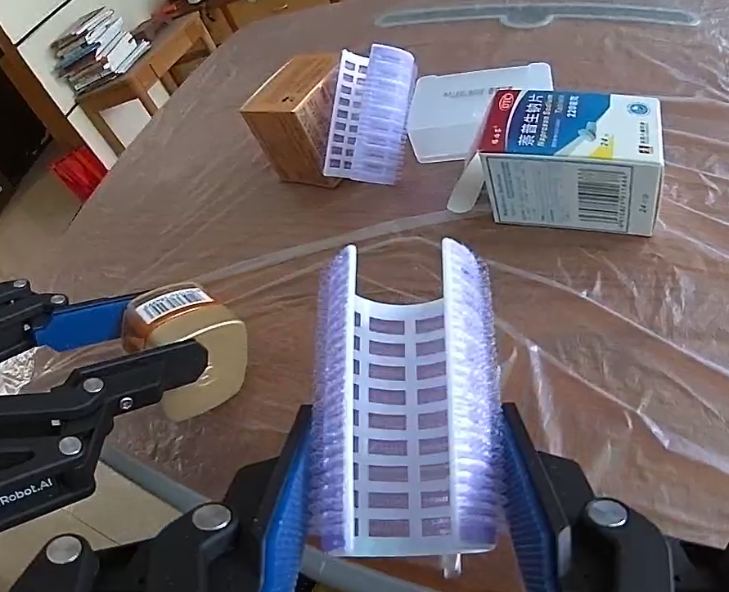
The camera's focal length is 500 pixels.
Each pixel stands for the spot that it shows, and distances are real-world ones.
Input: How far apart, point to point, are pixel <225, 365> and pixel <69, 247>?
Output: 26.8 cm
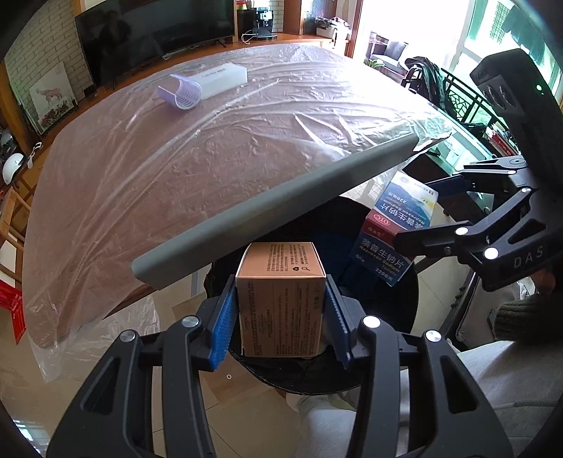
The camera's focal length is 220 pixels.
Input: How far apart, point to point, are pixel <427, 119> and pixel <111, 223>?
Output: 44.3 cm
